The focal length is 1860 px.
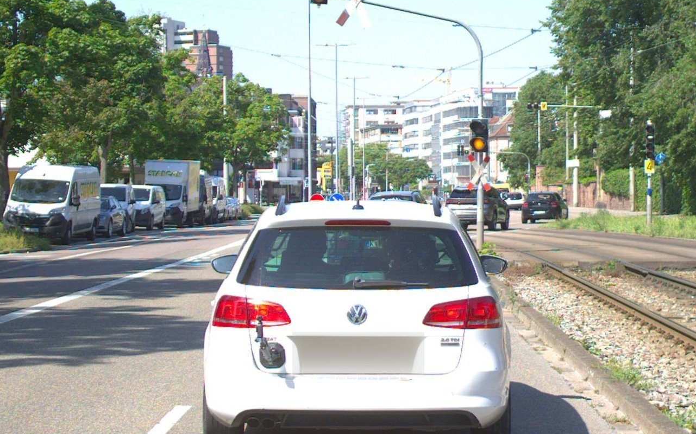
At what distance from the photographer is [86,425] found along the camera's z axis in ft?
39.2

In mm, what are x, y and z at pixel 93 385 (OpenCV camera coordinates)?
(-1942, 1282, 14325)

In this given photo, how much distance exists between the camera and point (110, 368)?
15.6m

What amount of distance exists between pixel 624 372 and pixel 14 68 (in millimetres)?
51368

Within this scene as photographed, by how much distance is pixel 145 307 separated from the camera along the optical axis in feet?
77.1

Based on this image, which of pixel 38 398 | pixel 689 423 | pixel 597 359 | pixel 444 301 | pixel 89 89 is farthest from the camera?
pixel 89 89

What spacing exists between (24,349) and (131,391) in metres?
3.58

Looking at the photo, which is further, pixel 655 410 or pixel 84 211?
pixel 84 211

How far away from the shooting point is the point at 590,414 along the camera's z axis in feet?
41.2

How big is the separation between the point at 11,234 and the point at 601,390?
29542 mm

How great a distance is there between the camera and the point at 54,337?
18831 millimetres

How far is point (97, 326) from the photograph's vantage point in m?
20.3

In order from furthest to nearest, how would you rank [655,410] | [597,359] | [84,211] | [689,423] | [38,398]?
[84,211] > [597,359] > [38,398] > [655,410] > [689,423]

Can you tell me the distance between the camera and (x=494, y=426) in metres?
9.58

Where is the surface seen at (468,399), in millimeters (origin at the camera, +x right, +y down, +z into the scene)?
(611, 924, 9482)

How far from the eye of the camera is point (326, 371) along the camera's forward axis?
973 cm

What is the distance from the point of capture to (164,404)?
1316 cm

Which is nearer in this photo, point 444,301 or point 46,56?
point 444,301

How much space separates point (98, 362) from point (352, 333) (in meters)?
6.71

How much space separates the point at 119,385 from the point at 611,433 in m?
4.35

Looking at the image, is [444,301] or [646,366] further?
[646,366]

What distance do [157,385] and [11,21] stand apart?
5086 centimetres

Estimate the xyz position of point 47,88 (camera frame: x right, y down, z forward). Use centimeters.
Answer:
(-1041, -445, 6484)
